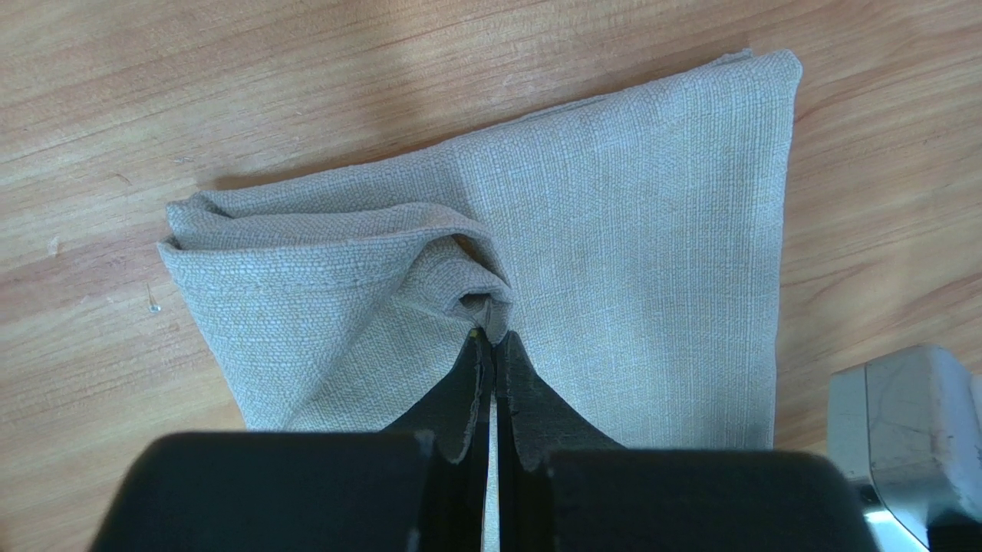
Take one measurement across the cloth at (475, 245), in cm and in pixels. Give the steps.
Actual size ≈ 18.1 cm
Edges: (165, 240), (780, 250)
Size in the image = √((780 - 165)² + (250 - 240)²) = 615 px
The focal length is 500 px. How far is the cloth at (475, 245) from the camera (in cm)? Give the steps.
Depth = focal length × actual size / size in the image = 500 × 18.1 / 615 = 14.7 cm
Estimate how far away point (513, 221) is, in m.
0.142
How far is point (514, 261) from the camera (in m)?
0.148
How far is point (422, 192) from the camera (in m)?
0.135
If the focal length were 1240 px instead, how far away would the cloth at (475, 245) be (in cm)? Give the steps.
Depth = focal length × actual size / size in the image = 1240 × 18.1 / 615 = 36.5 cm
